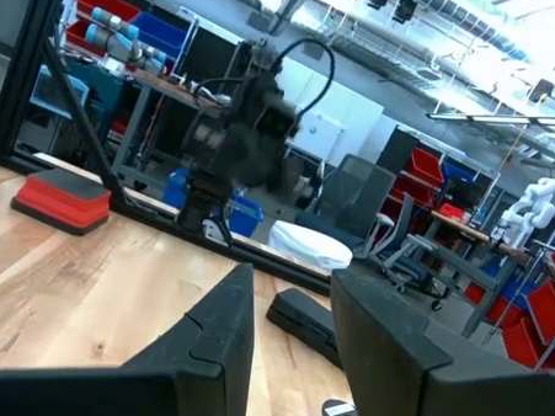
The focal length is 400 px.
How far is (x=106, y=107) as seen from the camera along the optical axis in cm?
234.7

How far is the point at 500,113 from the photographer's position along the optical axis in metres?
5.05

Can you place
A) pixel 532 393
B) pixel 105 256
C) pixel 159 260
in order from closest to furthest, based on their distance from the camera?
pixel 532 393
pixel 105 256
pixel 159 260

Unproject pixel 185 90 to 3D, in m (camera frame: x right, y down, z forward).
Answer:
(-0.586, -0.742, 2.504)

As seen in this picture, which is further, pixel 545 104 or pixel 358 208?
pixel 545 104

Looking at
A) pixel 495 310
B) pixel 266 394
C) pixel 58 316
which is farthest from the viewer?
pixel 495 310

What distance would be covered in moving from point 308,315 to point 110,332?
0.929 ft

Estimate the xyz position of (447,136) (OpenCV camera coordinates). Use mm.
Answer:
(2127, -903, 5135)

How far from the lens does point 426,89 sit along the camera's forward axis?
5.01 m

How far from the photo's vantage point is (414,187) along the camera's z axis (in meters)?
4.60

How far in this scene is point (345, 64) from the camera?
4.92 m

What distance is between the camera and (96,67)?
2.30m

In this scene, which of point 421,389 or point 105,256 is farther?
point 105,256

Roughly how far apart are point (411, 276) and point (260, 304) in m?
3.36

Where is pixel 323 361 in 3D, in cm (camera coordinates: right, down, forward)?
(6.3, 21.3, 55.4)

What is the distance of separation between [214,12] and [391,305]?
5.14 meters

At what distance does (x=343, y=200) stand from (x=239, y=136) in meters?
2.95

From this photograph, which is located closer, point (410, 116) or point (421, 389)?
point (421, 389)

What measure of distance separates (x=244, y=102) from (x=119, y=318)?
0.31 metres

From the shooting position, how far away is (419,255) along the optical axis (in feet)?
12.43

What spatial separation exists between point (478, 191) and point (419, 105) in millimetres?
1265

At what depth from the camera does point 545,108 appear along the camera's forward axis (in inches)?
177.84

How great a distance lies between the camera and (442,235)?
3.99m
